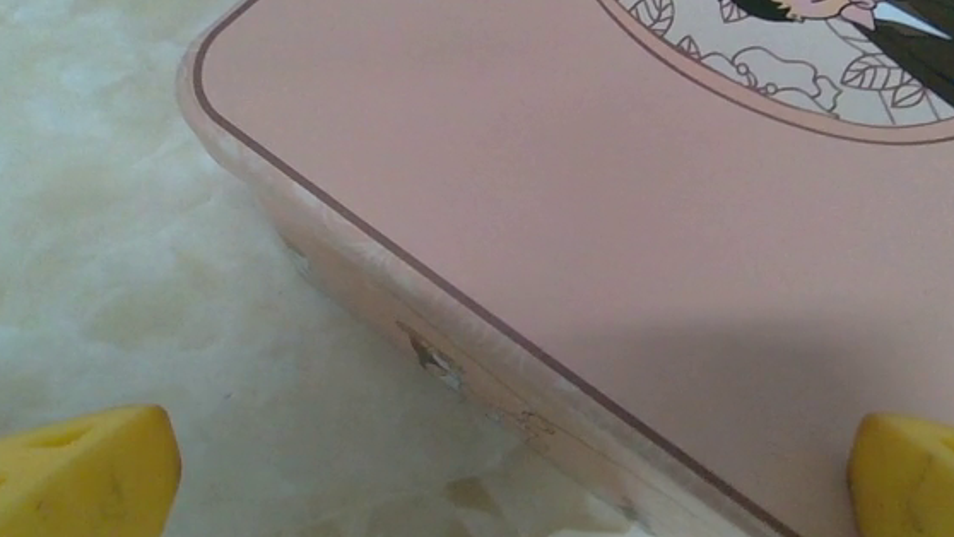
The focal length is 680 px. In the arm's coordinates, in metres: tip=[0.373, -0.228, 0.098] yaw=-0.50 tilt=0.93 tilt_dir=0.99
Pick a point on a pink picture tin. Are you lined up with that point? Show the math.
Pink picture tin: pixel (657, 110)
Going straight down, the gripper lands at: (474, 487)
Gap right in the picture ≈ 0.025 m
Gap up in the picture ≈ 0.056 m
Picture right, in the arm's axes = (cos(yaw), sin(yaw)) = (cos(-0.50), sin(-0.50)) = (0.878, -0.479)
Picture up, in the arm's axes = (-sin(yaw), cos(yaw)) = (0.479, 0.878)
Move = gap right × picture right + gap up × picture up = 0.025 × (0.878, -0.479) + 0.056 × (0.479, 0.878) = (0.049, 0.037) m
Goal = tip + move = (0.373, -0.228) + (0.049, 0.037) = (0.422, -0.191) m
Length of the move = √(0.049² + 0.037²) = 0.061 m
Lined up (within 0.02 m)? 0.061 ≥ 0.02, so no
